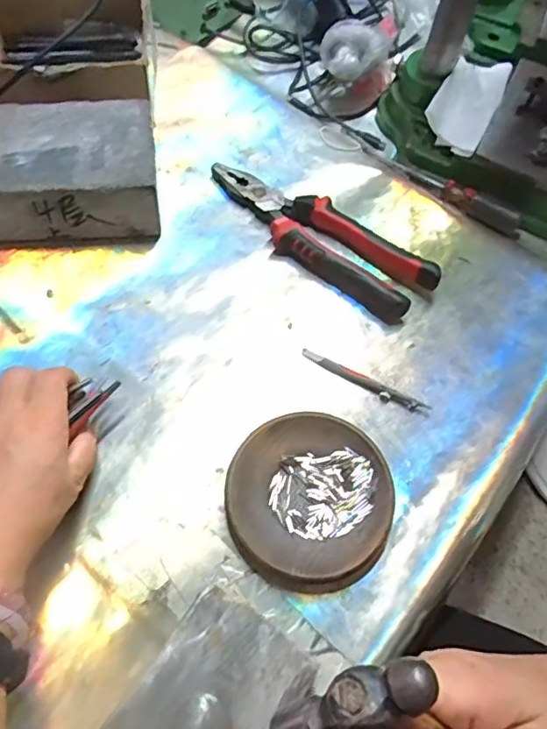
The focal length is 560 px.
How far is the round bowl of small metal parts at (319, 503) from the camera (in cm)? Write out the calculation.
Edge pixels: (309, 412), (309, 594)
Real size across the view ≈ 12.6 cm
Apparent size = 594 - 412 = 182 px
Distance from the camera = focal length · real size / apparent size = 560 · 12.6 / 182 = 38.8 cm
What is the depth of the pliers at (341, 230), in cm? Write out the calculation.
Edge pixels: (215, 164), (429, 294)
Real size across the view ≈ 21.5 cm
Apparent size = √((429 - 215)² + (294 - 164)²) = 250 px
Distance from the camera = focal length · real size / apparent size = 560 · 21.5 / 250 = 48.2 cm
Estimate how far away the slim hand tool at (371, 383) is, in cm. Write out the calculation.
Edge pixels: (301, 353), (423, 411)
Real size across the view ≈ 10.4 cm
Apparent size = √((423 - 301)² + (411 - 353)²) = 135 px
Distance from the camera = focal length · real size / apparent size = 560 · 10.4 / 135 = 43.1 cm
